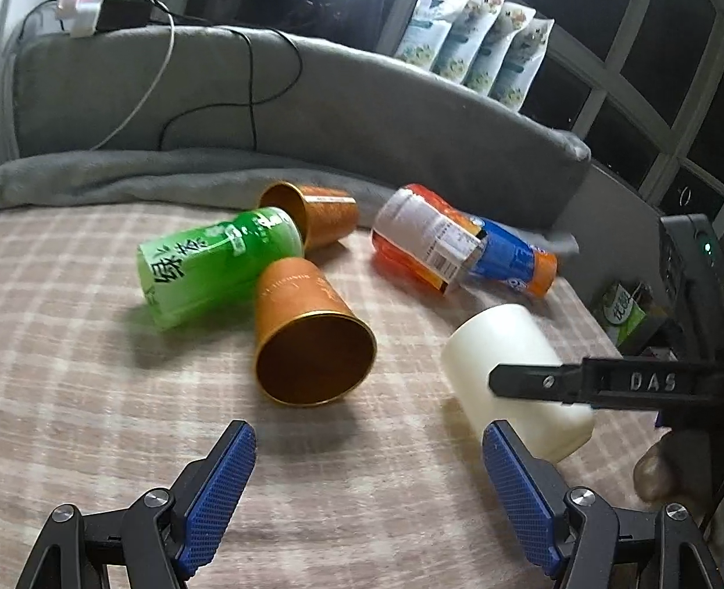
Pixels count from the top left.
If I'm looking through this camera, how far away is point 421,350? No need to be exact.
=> It's roughly 29 cm from the lens.
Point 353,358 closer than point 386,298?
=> Yes
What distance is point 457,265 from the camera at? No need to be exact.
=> About 31 cm from the camera.
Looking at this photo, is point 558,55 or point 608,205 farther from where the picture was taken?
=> Point 558,55 is the farther one.
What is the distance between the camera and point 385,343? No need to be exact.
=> Estimated at 28 cm.
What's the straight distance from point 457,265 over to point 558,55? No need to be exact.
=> approx 128 cm
